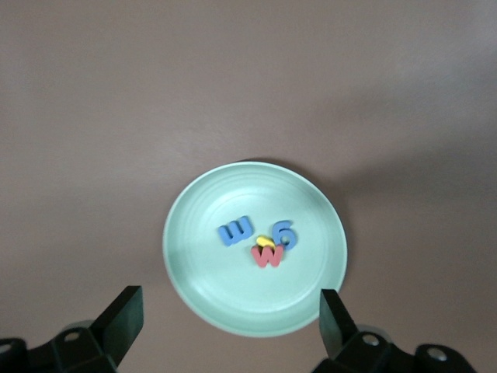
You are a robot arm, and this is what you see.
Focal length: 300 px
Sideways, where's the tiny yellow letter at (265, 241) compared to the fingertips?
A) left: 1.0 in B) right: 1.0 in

B)

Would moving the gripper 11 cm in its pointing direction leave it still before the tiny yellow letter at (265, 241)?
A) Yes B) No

A)

